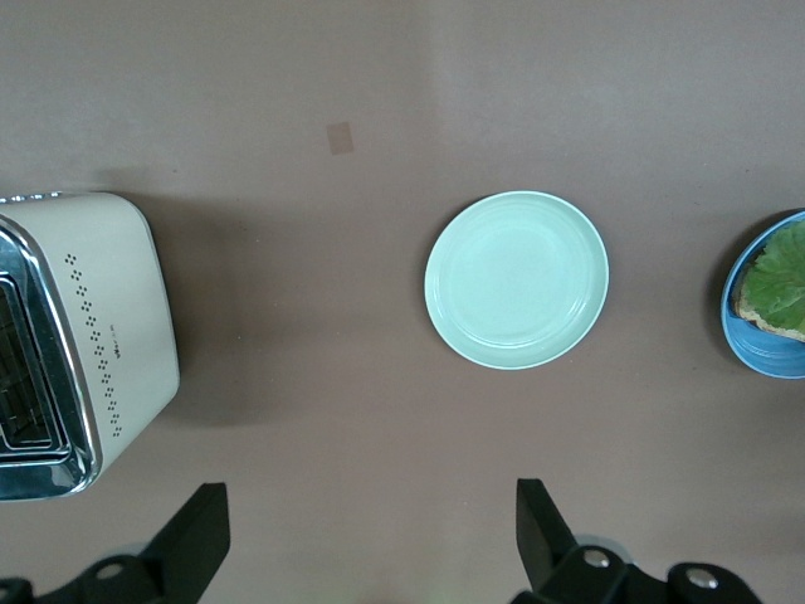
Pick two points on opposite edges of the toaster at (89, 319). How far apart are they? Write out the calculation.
Real size ≈ 26.5 cm
Endpoints: (89, 194), (89, 485)
Size in the image = 485 - 194 = 291 px
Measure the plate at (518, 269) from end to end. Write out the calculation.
Real size ≈ 20.1 cm
Endpoints: (450, 346), (583, 214)
Size in the image = √((583 - 450)² + (346 - 214)²) = 187 px
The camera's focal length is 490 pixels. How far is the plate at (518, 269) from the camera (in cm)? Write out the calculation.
Distance = focal length · real size / size in the image = 490 · 20.1 / 187 = 52.7 cm
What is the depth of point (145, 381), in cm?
48.1
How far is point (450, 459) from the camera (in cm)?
62.0
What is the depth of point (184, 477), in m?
0.626
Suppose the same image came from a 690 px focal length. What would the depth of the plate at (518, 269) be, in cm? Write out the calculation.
Distance = focal length · real size / size in the image = 690 · 20.1 / 187 = 74.2 cm
